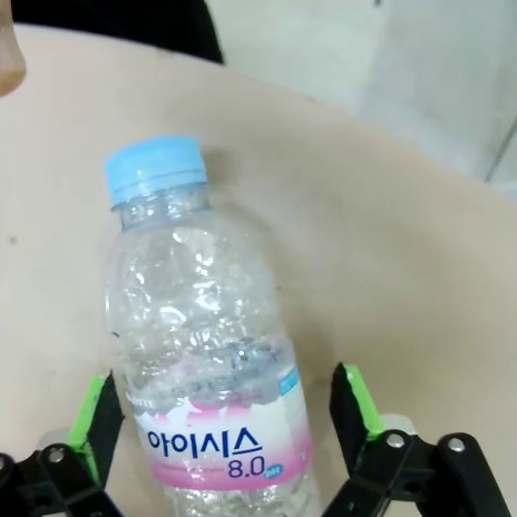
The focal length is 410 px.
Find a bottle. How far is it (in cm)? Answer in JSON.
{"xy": [205, 348], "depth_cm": 11.5}
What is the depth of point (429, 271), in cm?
14.1
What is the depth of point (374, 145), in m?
0.138
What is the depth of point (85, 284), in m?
0.163
